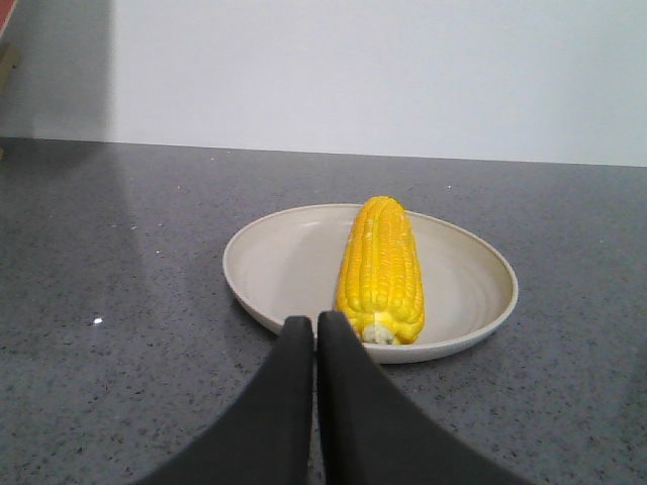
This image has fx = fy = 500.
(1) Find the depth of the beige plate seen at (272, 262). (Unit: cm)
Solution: Roughly 36.2cm.
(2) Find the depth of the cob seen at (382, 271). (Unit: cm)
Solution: Roughly 28.2cm.
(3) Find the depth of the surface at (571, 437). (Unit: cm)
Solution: Roughly 23.2cm.
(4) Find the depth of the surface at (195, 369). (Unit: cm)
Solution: Roughly 26.4cm.
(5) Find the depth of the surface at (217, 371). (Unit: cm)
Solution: Roughly 26.3cm.
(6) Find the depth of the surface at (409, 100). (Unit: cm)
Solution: Roughly 62.5cm.
